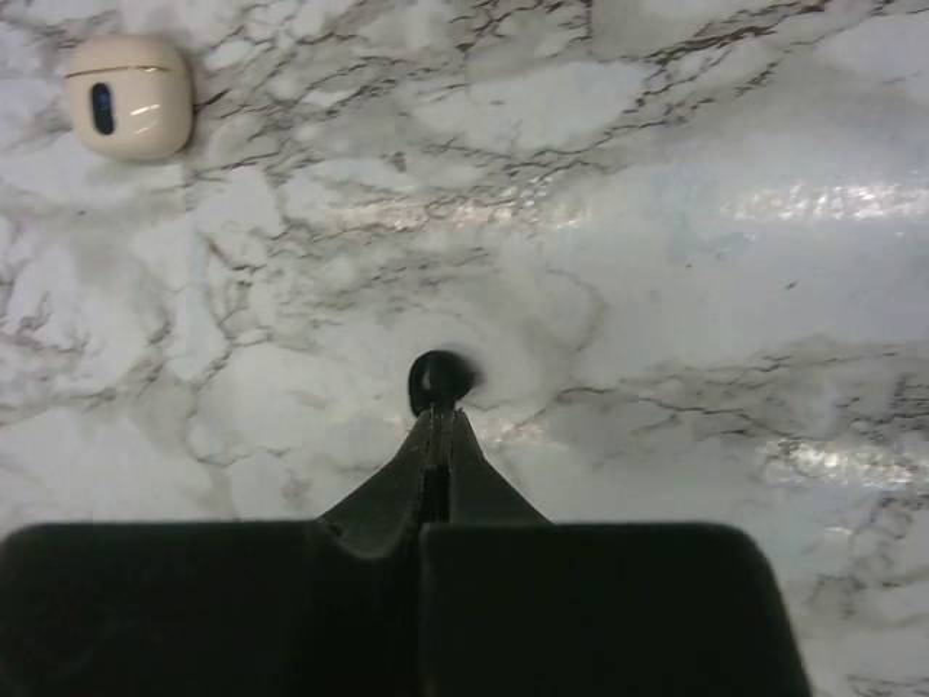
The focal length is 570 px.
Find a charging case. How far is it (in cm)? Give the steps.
Position in the image: (131, 95)
Opposite edges: (129, 35), (129, 159)
Size in pixels = 159 - 35 = 124 px
Physical size ≈ 4.5 cm
Distance from the camera = focal length × physical size / size in pixels = 570 × 4.5 / 124 = 20.7 cm
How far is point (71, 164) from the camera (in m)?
0.26
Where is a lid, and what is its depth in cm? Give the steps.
Position in the image: (111, 51)
Opposite edges: (71, 56), (180, 54)
Size in pixels = √((180 - 71)² + (56 - 54)²) = 109 px
Physical size ≈ 4.2 cm
Distance from the camera = focal length × physical size / size in pixels = 570 × 4.2 / 109 = 22.0 cm
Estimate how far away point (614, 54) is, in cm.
17.3
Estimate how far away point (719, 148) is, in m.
0.17
